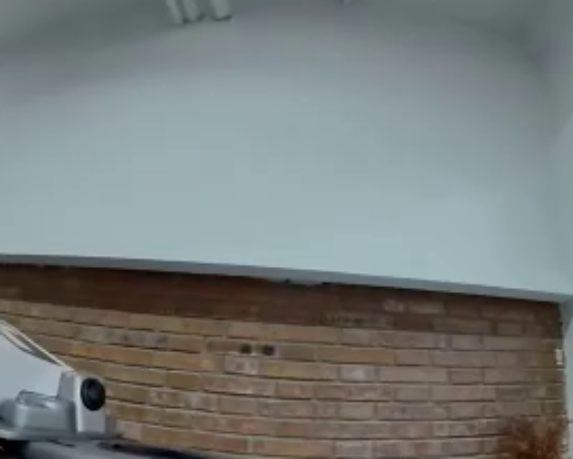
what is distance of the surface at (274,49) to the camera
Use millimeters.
1518 mm
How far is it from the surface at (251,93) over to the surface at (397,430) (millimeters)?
1369 mm
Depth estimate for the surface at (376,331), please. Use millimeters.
956 mm
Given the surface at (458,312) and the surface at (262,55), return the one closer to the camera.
the surface at (458,312)
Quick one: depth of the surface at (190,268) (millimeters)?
1059 mm
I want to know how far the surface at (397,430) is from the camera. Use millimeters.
790 mm
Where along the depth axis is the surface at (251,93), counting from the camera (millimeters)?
1363 mm
